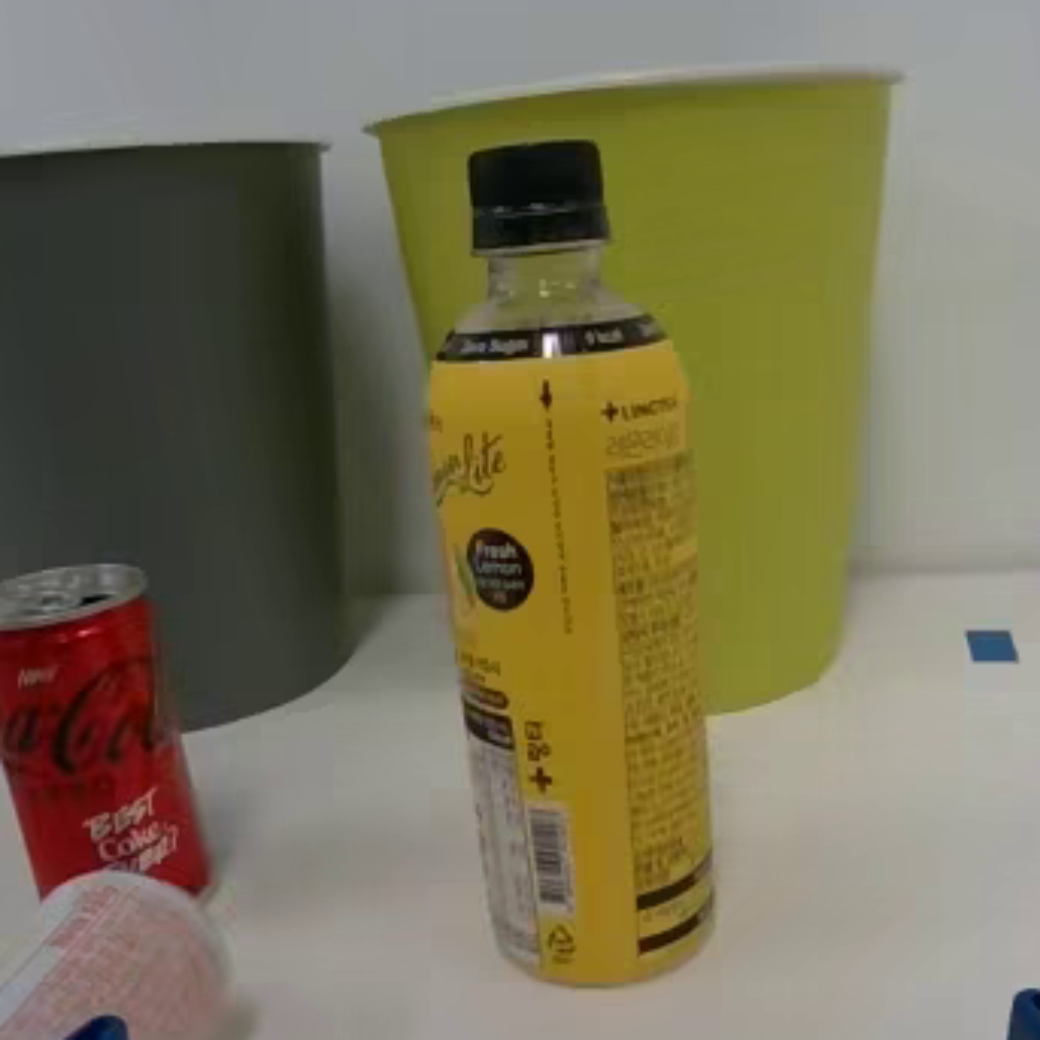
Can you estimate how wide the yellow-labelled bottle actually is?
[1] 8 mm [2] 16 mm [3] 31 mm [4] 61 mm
4
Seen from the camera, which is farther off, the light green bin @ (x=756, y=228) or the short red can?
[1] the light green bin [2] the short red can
1
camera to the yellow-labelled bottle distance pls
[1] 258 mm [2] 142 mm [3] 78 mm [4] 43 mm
1
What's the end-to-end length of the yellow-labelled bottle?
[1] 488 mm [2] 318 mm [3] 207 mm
3
